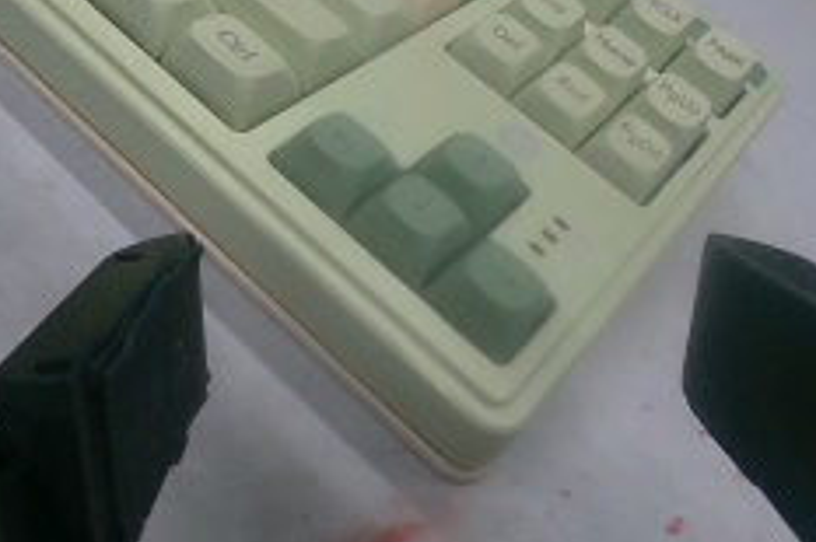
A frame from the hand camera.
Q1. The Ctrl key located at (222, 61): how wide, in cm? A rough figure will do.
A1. 2 cm

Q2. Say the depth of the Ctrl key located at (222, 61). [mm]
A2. 143 mm

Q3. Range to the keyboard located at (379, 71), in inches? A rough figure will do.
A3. 6 in

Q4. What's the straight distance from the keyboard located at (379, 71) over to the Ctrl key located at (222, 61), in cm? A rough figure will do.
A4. 4 cm

